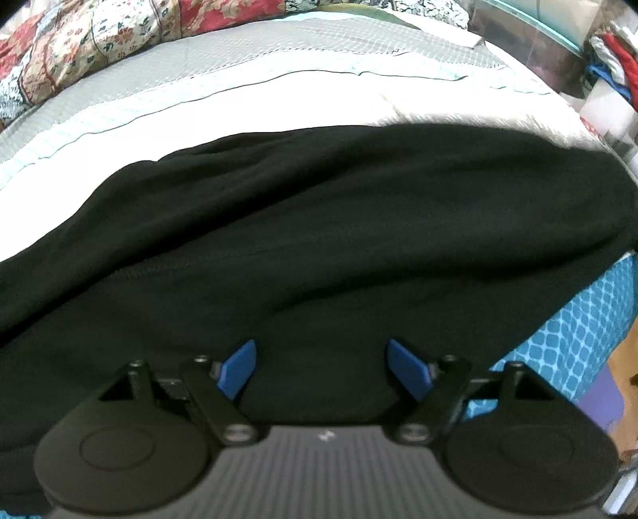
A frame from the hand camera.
<question>From this vantage point, how far off is the spot at 231,239?
(1) 0.165 metres
(2) 0.084 metres</question>
<answer>1</answer>
<question>is the spot at 512,343 closer than 0.2 metres to the camera
(1) No
(2) Yes</question>
<answer>2</answer>
<question>How far back from the lens is the spot at 115,119?
(1) 0.168 metres
(2) 0.260 metres</question>
<answer>2</answer>
<question>The spot at 329,205 is how far from the camera?
(1) 0.333 metres
(2) 0.098 metres
(3) 0.180 metres
(4) 0.613 metres</question>
<answer>3</answer>
